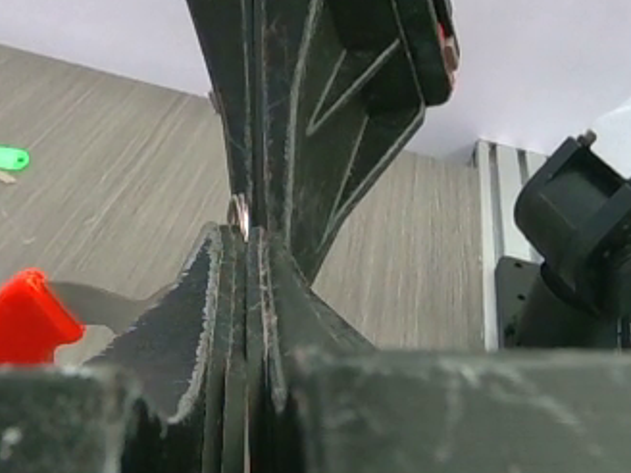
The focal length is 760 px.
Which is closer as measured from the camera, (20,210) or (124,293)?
(124,293)

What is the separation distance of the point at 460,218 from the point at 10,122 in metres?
0.39

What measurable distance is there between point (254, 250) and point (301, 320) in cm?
3.4

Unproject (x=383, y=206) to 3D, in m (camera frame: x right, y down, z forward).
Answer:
(0.056, -0.026, 0.642)

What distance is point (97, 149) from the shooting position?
2.040ft

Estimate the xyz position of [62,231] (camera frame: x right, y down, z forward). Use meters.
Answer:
(-0.179, -0.003, 0.527)

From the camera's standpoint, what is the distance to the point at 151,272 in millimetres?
513

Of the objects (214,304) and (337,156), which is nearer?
(214,304)

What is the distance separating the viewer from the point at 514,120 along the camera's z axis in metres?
0.76

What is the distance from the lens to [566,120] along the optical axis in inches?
29.55

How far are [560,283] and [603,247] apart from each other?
0.204ft

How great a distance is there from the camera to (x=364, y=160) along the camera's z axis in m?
0.20

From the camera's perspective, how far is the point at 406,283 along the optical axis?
0.56 m

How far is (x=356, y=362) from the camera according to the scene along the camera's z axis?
0.118 feet

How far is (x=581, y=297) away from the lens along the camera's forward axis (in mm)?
450

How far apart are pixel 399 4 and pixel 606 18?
564 millimetres

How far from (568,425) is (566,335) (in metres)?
0.47

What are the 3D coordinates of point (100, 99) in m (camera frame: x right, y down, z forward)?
(-0.202, -0.129, 0.692)

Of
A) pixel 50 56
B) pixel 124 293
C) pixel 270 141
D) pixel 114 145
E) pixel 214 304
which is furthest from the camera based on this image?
pixel 50 56

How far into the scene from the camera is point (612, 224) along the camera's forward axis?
0.42 metres

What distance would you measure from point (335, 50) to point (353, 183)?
0.04 m

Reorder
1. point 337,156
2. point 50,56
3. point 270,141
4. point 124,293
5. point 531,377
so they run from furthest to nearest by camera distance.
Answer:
point 50,56
point 124,293
point 337,156
point 270,141
point 531,377
